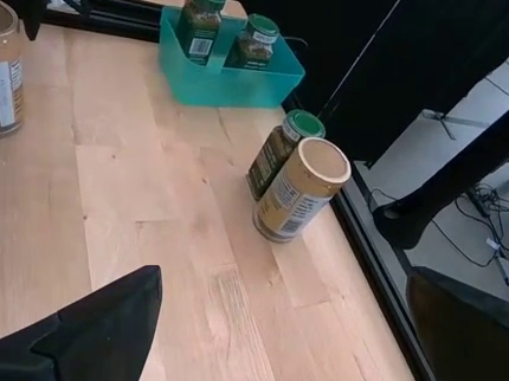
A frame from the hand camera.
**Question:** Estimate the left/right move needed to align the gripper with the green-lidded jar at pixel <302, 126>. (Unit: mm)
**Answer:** 44 millimeters to the right

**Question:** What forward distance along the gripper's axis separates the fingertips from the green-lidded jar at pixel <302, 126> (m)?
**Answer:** 0.306 meters

